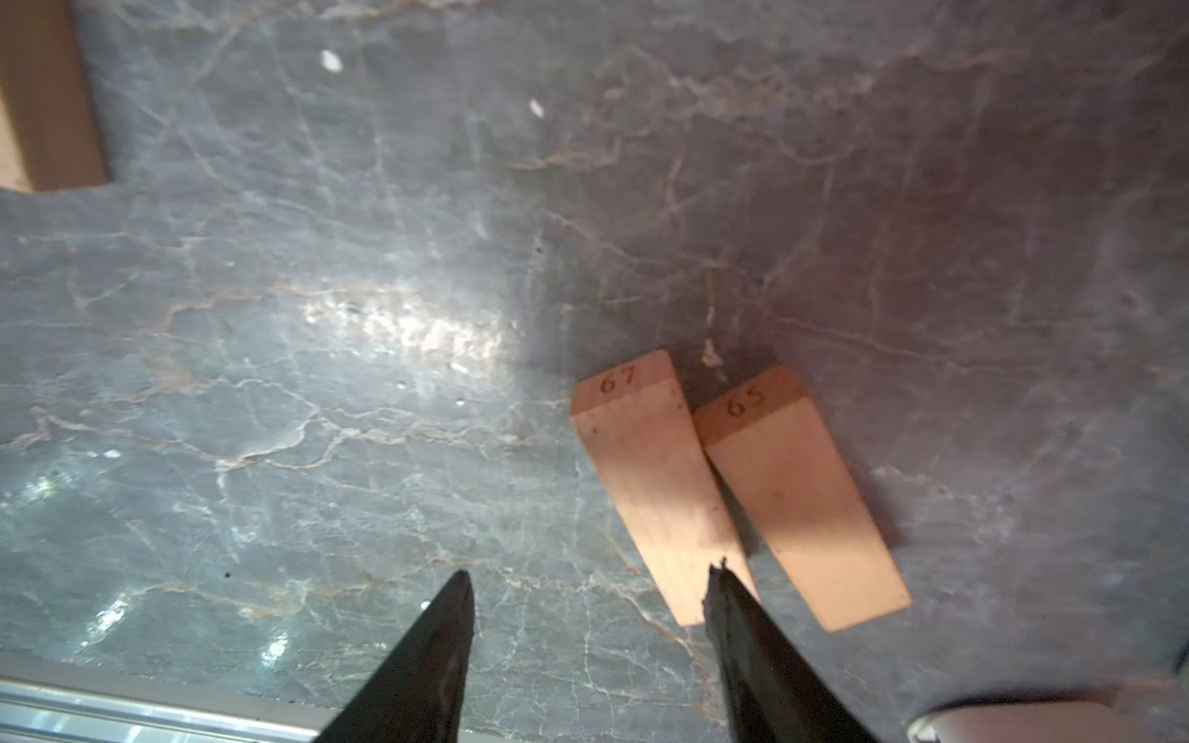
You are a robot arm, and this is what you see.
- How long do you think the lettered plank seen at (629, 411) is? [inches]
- 2.6 in
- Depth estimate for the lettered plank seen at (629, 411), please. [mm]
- 92 mm
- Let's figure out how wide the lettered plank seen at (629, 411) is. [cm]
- 2.5 cm
